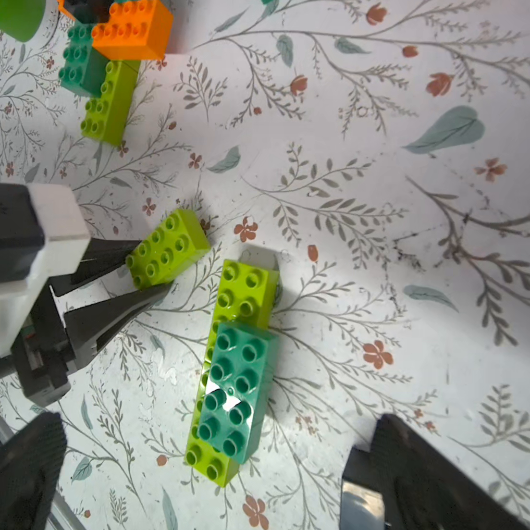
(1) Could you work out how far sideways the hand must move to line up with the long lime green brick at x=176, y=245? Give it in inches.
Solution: left: 1.2 inches
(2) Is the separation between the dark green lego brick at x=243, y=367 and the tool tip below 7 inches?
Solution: yes
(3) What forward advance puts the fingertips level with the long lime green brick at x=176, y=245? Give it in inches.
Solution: about 5.3 inches
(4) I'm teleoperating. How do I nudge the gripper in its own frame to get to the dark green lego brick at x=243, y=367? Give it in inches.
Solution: right: 0.5 inches, down: 1.7 inches, forward: 2.7 inches
